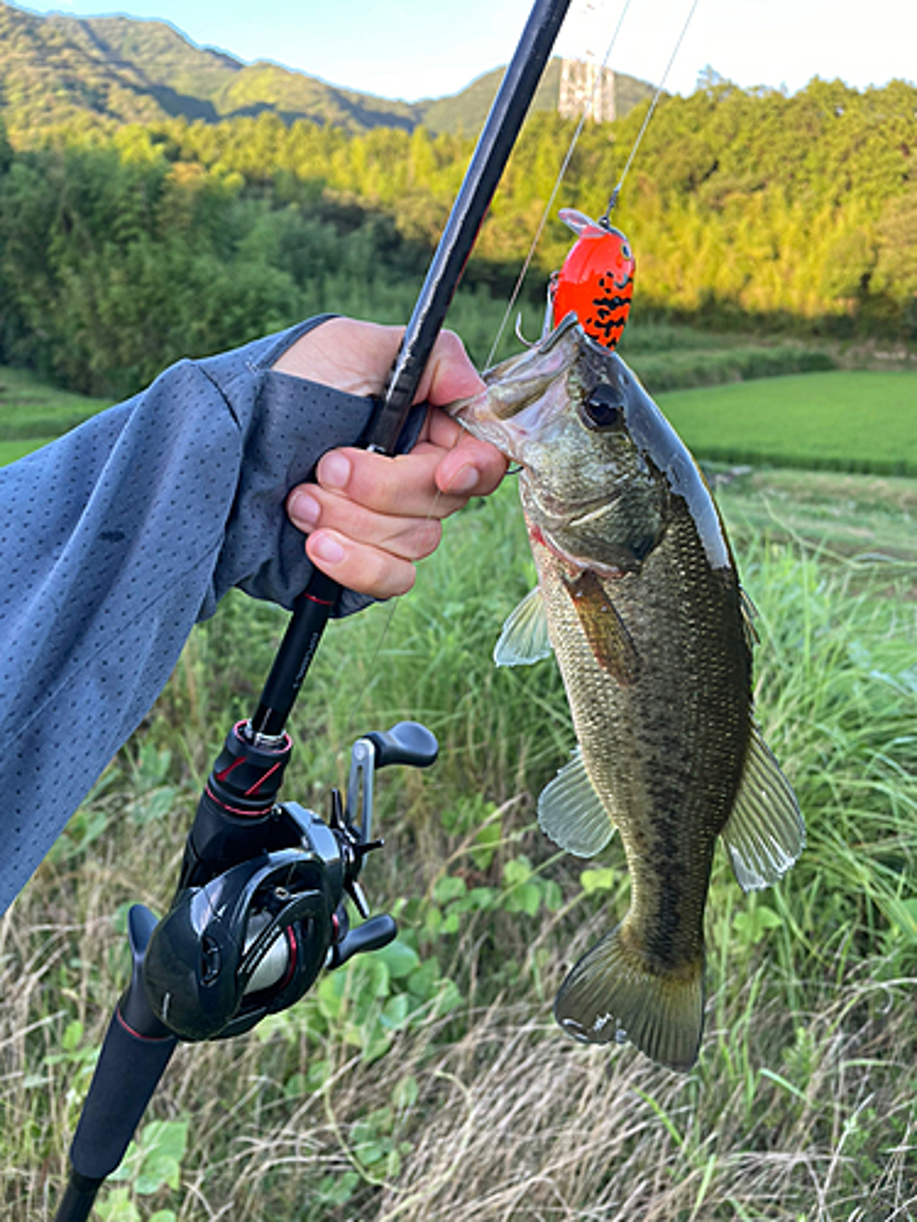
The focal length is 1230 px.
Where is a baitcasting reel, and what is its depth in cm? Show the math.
Pixel: (267, 888)
Edges: (179, 1037), (402, 722)
Size in the image = sqrt((402 - 179)**2 + (1037 - 722)**2) = 386 px
Physical size ~ 13.6 cm
Depth = focal length * physical size / size in the image = 1230 * 13.6 / 386 = 43.3 cm
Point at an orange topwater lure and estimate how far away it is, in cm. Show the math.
Pixel: (595, 279)
Edges: (585, 216), (602, 345)
Size in the image = sqrt((602 - 585)**2 + (345 - 216)**2) = 130 px
Physical size ~ 4.3 cm
Depth = focal length * physical size / size in the image = 1230 * 4.3 / 130 = 40.7 cm
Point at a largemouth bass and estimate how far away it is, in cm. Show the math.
Pixel: (639, 675)
Edges: (573, 316), (690, 1064)
Size in the image = sqrt((690 - 573)**2 + (1064 - 316)**2) = 757 px
Physical size ~ 26.8 cm
Depth = focal length * physical size / size in the image = 1230 * 26.8 / 757 = 43.5 cm
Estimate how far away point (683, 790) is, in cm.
44.5
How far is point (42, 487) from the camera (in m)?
0.433
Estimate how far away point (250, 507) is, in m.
0.458
